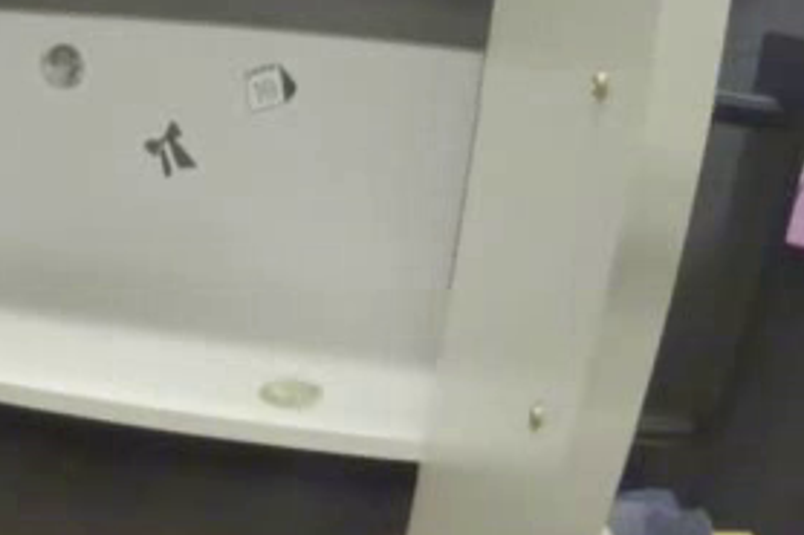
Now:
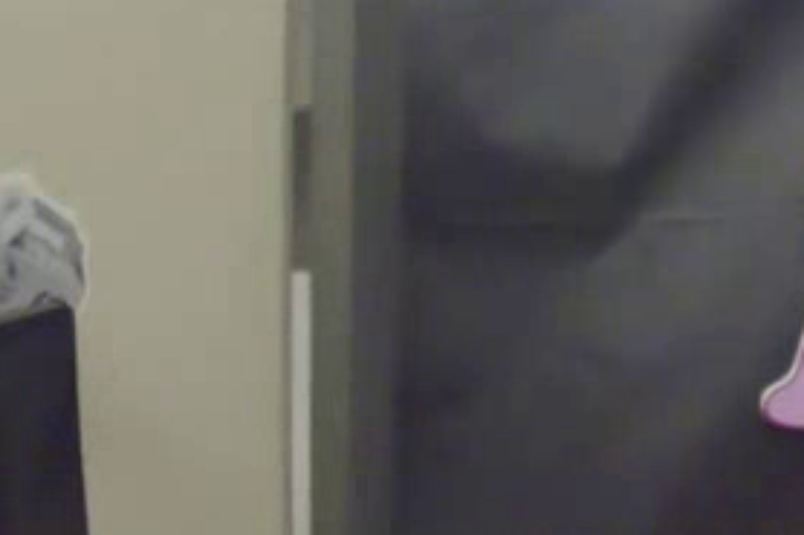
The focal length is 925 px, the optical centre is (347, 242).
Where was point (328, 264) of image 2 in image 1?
moved
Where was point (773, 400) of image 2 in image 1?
[773, 217]
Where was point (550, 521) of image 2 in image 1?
hidden
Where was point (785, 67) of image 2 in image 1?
out of view
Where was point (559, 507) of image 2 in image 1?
hidden
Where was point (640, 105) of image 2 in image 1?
out of view
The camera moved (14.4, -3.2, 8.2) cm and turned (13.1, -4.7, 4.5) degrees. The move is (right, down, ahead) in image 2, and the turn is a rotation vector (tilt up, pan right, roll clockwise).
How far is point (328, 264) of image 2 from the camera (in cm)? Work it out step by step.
Match in image 1: it moved, so can't triangulate
Estimated depth ~ 30.9 cm
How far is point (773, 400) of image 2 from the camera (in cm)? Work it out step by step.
Match in image 1: (773, 217)
Lens distortion: too large to triangulate
Estimated depth ~ 81.7 cm
